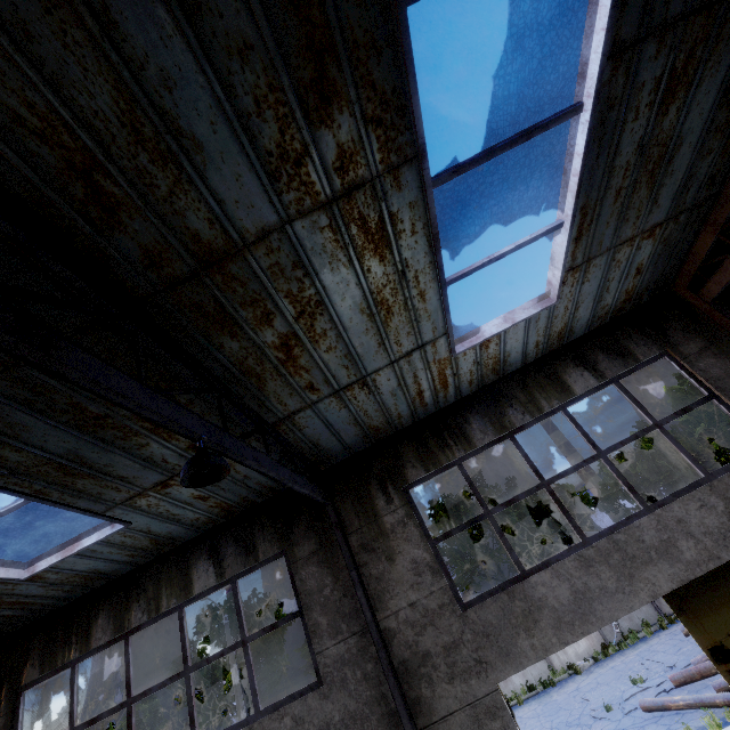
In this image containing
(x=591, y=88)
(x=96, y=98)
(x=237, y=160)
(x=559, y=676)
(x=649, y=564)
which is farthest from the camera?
(x=559, y=676)

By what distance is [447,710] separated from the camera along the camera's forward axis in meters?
5.15

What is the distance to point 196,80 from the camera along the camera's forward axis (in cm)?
254

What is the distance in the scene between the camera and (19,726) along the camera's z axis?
6.46 metres

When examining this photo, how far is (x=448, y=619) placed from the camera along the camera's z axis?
5641 mm

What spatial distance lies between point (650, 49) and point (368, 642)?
8.27 meters

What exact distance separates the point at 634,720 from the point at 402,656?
37.2 feet

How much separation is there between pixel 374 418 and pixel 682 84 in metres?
5.86

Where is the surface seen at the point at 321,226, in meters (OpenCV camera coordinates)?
(-0.44, -1.38, 3.64)

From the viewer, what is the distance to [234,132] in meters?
2.83

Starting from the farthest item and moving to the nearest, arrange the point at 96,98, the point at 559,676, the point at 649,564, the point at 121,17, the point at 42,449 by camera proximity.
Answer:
the point at 559,676 → the point at 649,564 → the point at 42,449 → the point at 96,98 → the point at 121,17

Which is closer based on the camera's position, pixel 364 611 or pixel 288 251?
pixel 288 251

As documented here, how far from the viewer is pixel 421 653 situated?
5527 mm

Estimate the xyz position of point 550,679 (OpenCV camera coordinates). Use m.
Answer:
(8.78, 14.88, 17.28)

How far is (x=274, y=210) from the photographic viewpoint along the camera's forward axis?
3.36m

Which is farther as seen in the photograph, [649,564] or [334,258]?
[649,564]

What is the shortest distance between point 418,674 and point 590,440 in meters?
4.67

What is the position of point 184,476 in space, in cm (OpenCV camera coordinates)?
(-164, 101, 332)

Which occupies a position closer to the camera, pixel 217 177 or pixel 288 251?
pixel 217 177

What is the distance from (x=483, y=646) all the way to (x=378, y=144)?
22.0ft

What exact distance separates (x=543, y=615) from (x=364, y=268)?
221 inches

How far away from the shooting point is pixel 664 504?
574 cm

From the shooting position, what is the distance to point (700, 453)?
2100 centimetres
